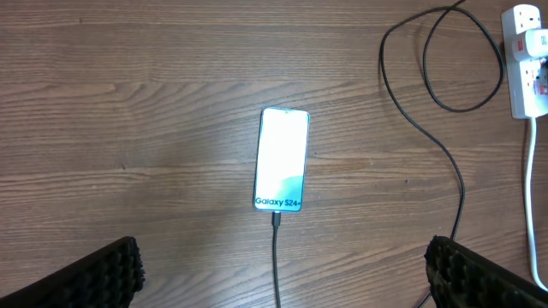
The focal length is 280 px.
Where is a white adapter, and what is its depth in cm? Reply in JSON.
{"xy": [527, 72], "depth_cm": 50.5}
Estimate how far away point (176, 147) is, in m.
0.412
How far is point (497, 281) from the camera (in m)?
0.066
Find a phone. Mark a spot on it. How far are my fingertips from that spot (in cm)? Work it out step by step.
Where the fingertips would meet: at (271, 253), depth ≈ 9.5 cm
Phone: at (284, 122), depth ≈ 43.5 cm
Forward = object depth - fingertip depth = 43.5 - 9.5 = 34.0 cm
Right of the fingertips ≈ 1.6 cm
Down from the fingertips ≈ -8.3 cm
Straight-line distance = √(forward² + right² + down²) = √(34.0² + 1.6² + (-8.3)²) = 35.0 cm
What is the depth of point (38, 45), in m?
0.384
